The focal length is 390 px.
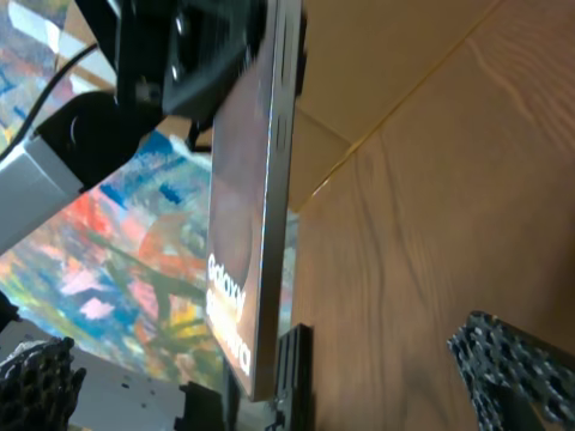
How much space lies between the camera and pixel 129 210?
98.6cm

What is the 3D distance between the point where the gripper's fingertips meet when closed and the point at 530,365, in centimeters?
5.7

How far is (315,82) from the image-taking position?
0.735 meters

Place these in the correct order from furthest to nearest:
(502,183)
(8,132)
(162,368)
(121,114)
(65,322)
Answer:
1. (162,368)
2. (65,322)
3. (8,132)
4. (502,183)
5. (121,114)

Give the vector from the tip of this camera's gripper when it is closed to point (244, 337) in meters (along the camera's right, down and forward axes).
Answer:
(-0.007, 0.011, 0.050)

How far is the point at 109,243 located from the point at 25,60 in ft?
1.683

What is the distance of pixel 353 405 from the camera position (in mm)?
445

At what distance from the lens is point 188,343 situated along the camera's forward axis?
4.424ft

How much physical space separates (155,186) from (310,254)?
0.441m

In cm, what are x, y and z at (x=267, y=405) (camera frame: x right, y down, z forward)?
(-2.7, 25.5, 52.0)

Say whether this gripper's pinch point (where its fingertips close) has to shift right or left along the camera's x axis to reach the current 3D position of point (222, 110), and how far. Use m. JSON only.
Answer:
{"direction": "left", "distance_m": 0.021}

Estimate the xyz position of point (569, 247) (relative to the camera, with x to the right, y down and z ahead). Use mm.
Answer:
(224, 25, 331)

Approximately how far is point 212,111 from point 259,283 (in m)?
0.093

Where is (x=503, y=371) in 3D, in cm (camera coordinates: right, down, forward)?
(4.3, 3.1, 8.2)

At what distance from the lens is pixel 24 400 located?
73 millimetres

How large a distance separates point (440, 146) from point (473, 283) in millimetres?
232

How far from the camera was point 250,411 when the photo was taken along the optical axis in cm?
49.9

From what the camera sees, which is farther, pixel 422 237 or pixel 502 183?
pixel 422 237

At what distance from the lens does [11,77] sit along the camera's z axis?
78.9 cm

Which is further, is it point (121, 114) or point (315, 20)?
point (315, 20)

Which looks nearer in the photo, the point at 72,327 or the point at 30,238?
the point at 30,238

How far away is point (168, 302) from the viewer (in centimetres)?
121.3

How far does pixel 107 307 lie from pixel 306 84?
1.003 metres

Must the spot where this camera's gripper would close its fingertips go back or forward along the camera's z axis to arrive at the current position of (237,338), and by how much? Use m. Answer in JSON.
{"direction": "forward", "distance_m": 0.059}

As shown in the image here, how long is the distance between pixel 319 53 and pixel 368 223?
1.055ft

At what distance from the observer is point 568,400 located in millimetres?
67

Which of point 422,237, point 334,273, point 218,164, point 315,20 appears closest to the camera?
point 218,164
